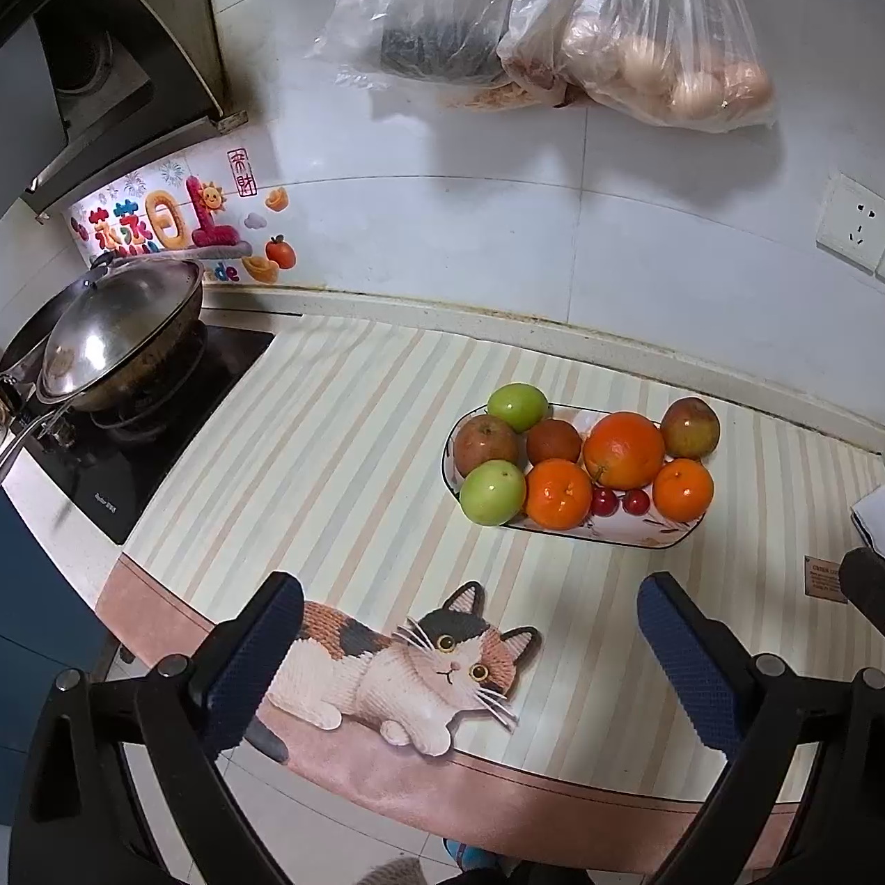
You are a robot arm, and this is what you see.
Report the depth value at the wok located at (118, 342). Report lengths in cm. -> 39.6 cm.
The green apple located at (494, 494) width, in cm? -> 5.7 cm.
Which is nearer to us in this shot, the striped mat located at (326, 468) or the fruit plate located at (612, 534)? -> The fruit plate.
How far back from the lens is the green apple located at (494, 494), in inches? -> 13.8 in.
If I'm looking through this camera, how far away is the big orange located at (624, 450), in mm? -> 378 mm.
